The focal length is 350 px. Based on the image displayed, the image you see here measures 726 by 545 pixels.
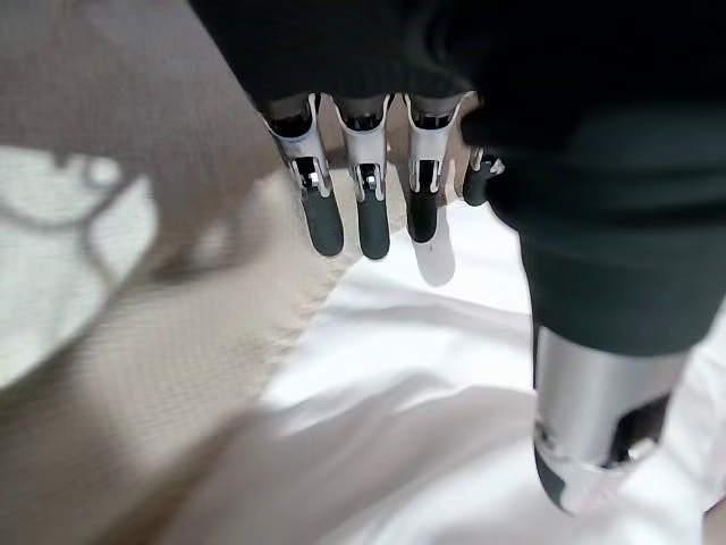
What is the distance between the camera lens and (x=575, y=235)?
6.8cm

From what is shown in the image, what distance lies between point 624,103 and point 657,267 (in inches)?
1.19

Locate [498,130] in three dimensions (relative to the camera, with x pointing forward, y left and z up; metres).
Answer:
(0.071, -0.026, 0.033)

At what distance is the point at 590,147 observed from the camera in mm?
60

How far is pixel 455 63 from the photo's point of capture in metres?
0.073

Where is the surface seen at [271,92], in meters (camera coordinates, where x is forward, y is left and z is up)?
(0.100, 0.028, 0.056)

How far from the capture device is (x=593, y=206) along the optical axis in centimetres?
6.5

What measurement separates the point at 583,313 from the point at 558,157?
3.5 cm

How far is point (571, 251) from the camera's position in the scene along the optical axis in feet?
0.233

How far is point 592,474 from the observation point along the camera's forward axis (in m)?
0.129

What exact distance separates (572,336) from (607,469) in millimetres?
75

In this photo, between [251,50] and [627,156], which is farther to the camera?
[251,50]

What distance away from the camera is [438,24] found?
0.228 ft

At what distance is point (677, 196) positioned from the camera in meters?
0.060

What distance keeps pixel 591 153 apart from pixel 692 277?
0.034 m

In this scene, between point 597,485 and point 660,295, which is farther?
point 597,485

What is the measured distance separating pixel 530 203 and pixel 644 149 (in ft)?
0.064

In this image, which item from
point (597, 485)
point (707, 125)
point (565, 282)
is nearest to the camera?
point (707, 125)

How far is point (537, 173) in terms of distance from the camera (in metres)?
0.070

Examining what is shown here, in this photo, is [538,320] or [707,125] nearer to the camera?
[707,125]

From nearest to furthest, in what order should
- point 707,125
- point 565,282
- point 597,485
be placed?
1. point 707,125
2. point 565,282
3. point 597,485

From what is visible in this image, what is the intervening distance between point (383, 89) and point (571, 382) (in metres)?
0.088

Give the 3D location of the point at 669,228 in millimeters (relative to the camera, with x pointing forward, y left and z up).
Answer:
(62, -52, 11)
